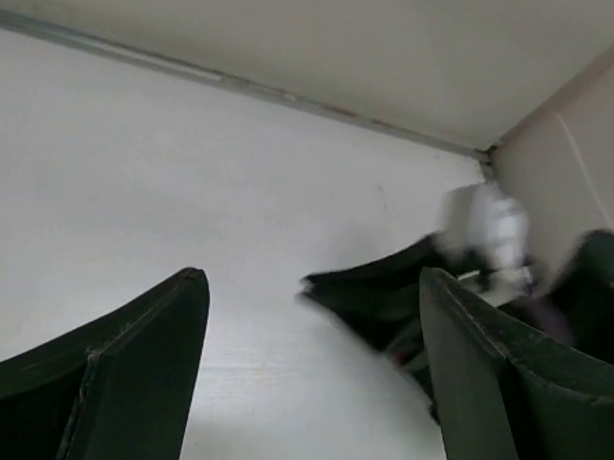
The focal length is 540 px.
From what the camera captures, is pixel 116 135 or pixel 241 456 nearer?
pixel 241 456

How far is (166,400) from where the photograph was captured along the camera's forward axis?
0.372ft

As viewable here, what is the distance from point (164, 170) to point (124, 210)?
0.077 meters

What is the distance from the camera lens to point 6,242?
0.515 meters

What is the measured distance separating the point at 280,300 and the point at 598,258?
39.1 centimetres

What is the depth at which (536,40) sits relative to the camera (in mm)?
805

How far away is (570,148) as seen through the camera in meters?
0.913

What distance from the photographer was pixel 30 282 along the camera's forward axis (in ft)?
1.672

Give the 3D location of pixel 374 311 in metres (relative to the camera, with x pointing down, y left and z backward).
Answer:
(0.056, -0.047, -0.372)

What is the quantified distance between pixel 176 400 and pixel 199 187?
1.810 ft

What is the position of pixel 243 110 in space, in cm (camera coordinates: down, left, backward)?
(-16.8, 8.8, -75.6)

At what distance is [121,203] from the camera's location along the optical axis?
0.594 metres

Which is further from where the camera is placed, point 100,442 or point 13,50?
point 13,50

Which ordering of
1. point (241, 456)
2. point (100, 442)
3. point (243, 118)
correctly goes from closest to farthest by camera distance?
point (100, 442) → point (241, 456) → point (243, 118)

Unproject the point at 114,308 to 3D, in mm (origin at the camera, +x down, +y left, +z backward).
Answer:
(77, 188, -537)

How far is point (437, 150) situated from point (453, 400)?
88.9 centimetres

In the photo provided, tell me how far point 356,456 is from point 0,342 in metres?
0.369

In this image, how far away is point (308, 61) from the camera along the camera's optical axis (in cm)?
77.7

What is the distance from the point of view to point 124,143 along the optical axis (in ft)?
2.074

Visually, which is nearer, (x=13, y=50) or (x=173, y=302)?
(x=173, y=302)

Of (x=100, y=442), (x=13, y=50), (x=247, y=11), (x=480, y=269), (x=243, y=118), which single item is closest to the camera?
(x=100, y=442)

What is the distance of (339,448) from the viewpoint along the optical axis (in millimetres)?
583

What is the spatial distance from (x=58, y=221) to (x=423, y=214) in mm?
525
